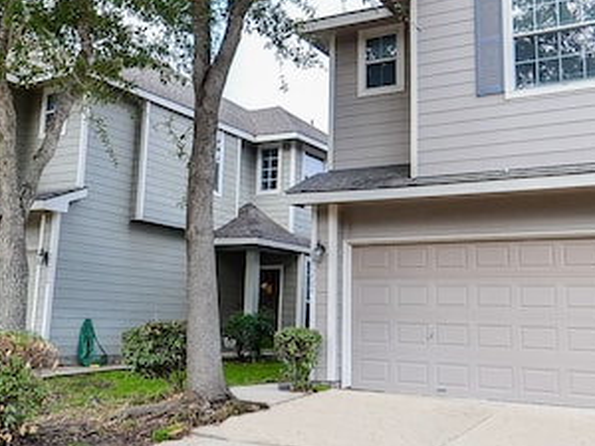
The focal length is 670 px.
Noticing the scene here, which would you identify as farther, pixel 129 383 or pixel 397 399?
pixel 129 383

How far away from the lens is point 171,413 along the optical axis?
735 centimetres

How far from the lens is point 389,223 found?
370 inches

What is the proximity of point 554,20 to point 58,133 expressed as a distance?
6.44 metres

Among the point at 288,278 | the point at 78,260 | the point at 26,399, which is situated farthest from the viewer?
the point at 288,278

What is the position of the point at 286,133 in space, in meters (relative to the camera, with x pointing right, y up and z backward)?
(-0.26, 2.32, -17.34)

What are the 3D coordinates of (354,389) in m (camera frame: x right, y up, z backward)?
(0.78, -2.26, -9.24)

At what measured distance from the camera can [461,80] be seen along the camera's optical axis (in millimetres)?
8904

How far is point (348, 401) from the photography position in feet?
27.3

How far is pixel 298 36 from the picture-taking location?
10.5 meters

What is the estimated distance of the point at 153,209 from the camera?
1521cm

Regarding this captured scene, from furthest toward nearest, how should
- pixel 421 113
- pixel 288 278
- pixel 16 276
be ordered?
pixel 288 278 → pixel 421 113 → pixel 16 276

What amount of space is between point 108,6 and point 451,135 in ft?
15.8

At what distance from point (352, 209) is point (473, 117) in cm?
212

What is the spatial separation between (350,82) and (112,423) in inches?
240

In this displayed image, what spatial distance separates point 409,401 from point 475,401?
80 centimetres

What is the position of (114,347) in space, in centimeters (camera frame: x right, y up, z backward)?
(-382, -260, -1437)

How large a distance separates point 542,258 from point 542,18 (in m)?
3.07

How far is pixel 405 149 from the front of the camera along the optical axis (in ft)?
32.7

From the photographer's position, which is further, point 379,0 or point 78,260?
point 78,260

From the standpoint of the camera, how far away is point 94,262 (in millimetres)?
14040

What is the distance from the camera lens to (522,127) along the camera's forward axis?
8412 millimetres

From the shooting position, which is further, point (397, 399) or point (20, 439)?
point (397, 399)
